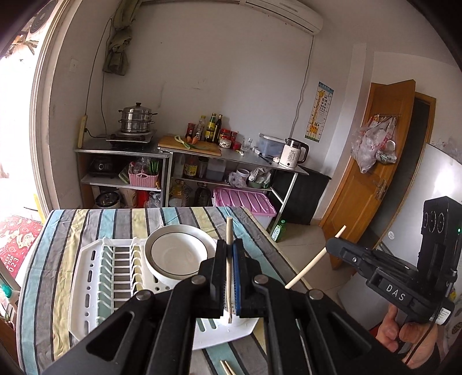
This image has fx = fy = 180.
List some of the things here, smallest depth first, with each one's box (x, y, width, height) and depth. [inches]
- white plastic dish rack: [68, 238, 190, 112]; 11.8 in
- white plate: [144, 224, 72, 63]; 14.2 in
- pink plastic basket: [128, 172, 31, 16]; 44.7 in
- wooden cutting board: [158, 135, 63, 22]; 45.4 in
- white electric kettle: [279, 138, 30, 31]; 52.0 in
- white plastic bag: [144, 191, 18, 17]; 54.3 in
- clear plastic container: [173, 153, 12, 24]; 56.7 in
- green bottle: [204, 112, 12, 30]; 58.2 in
- clear plastic container: [258, 133, 27, 25]; 58.5 in
- clear plastic container: [206, 158, 20, 23]; 61.4 in
- pink storage box: [213, 187, 64, 42]; 61.6 in
- green bottle: [271, 220, 15, 22]; 62.7 in
- white plastic bag: [228, 172, 19, 16]; 64.5 in

